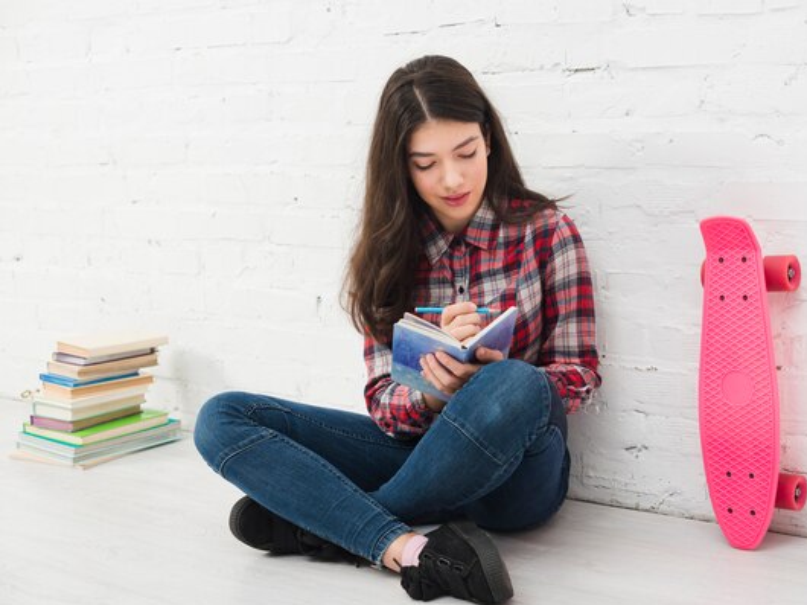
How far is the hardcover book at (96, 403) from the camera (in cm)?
266.8
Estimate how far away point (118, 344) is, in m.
2.713
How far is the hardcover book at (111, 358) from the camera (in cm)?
268.9
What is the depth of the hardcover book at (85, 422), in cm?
268.0
